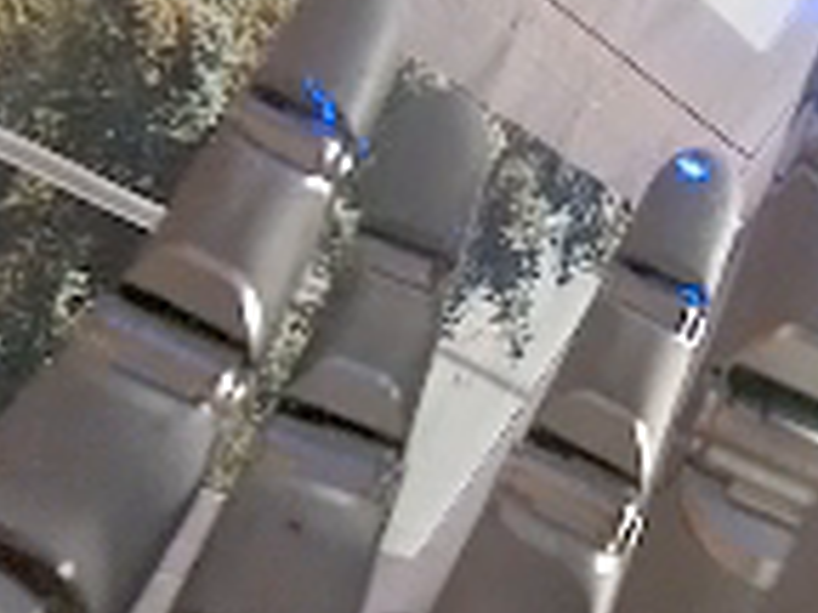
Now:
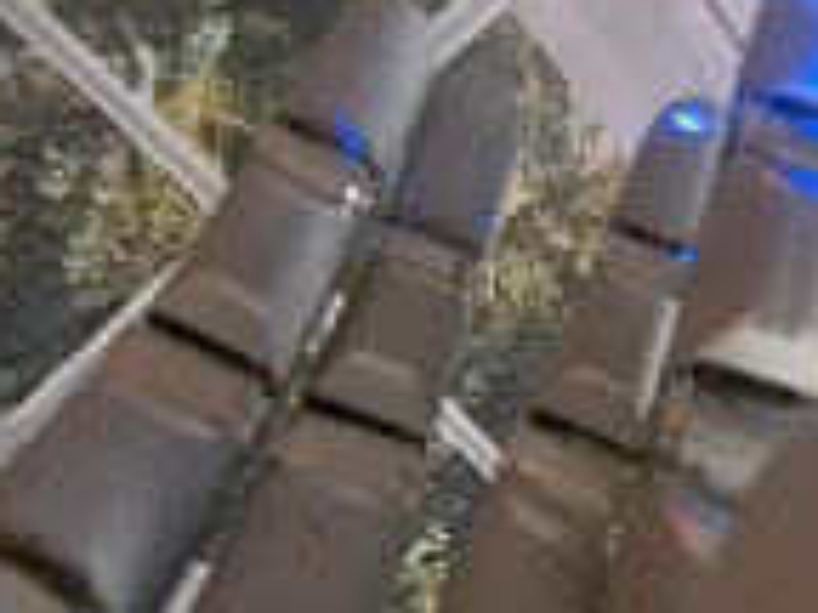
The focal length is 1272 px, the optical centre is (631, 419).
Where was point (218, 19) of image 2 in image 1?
out of view
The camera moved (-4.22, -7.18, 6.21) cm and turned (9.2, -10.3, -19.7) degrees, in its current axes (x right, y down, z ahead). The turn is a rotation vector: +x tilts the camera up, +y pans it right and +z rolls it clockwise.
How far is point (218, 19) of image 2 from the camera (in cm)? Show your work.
In image 1: out of view, so can't triangulate
Estimated depth ~ 40.5 cm
